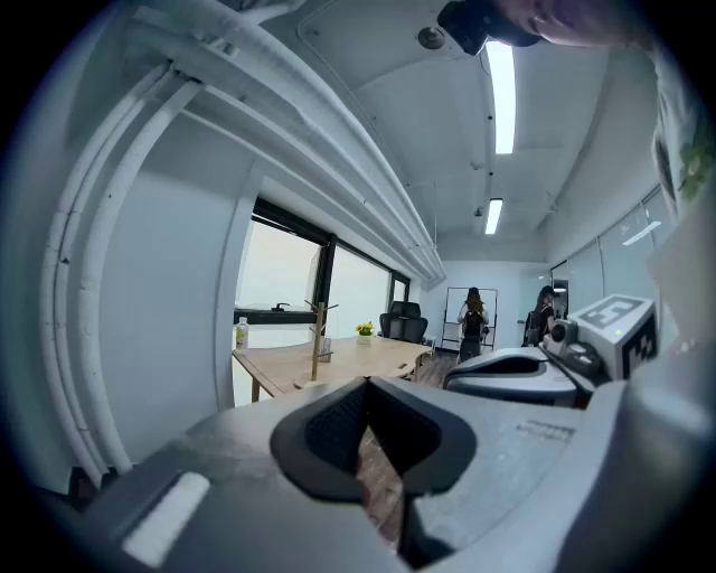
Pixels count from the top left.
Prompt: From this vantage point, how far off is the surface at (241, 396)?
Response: 3.4 feet

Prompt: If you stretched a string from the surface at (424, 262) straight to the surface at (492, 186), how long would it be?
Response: 6.2 feet

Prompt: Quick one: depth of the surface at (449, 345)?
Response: 12.0 feet

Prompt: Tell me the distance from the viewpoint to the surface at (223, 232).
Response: 2.3 feet

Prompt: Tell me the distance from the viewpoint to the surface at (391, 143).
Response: 5.9 feet

